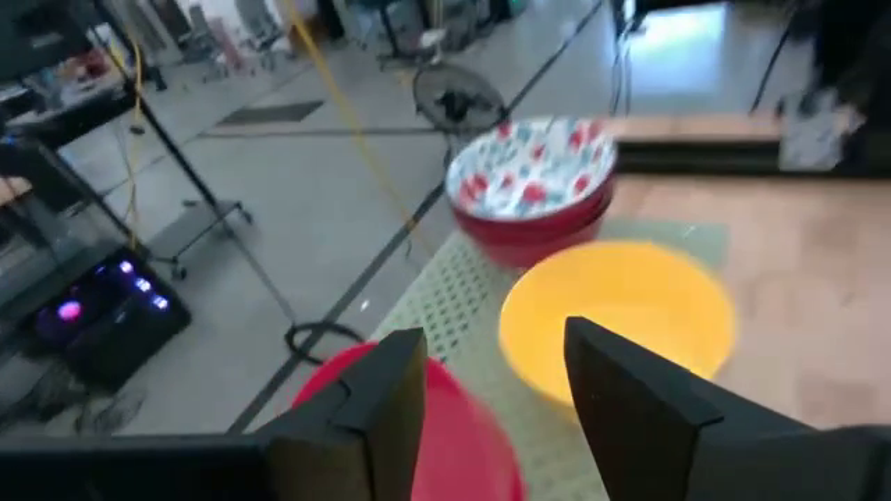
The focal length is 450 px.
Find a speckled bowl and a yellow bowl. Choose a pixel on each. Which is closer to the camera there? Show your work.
Speckled bowl: pixel (536, 159), depth ≈ 34.8 cm
Yellow bowl: pixel (621, 313), depth ≈ 28.8 cm
Depths: 28.8 < 34.8
Closer: yellow bowl
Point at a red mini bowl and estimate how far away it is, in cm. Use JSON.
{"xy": [453, 432], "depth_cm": 18.7}
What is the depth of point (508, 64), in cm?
336.9
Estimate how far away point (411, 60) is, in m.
3.953
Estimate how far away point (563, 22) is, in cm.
374.2
